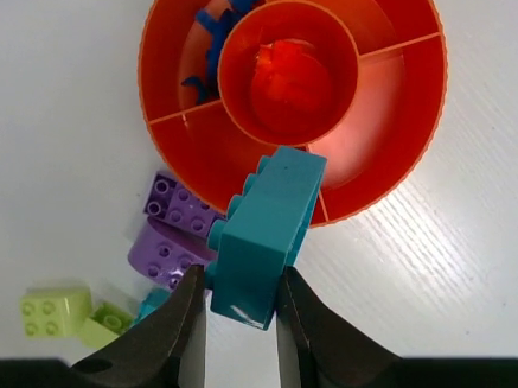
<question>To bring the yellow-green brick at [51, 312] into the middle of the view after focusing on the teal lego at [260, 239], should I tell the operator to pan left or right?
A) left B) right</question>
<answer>A) left</answer>
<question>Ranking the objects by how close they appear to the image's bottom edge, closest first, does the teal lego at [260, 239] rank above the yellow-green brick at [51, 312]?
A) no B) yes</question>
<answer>A) no</answer>
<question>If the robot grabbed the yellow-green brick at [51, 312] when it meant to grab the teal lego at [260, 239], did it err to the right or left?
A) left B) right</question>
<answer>A) left</answer>
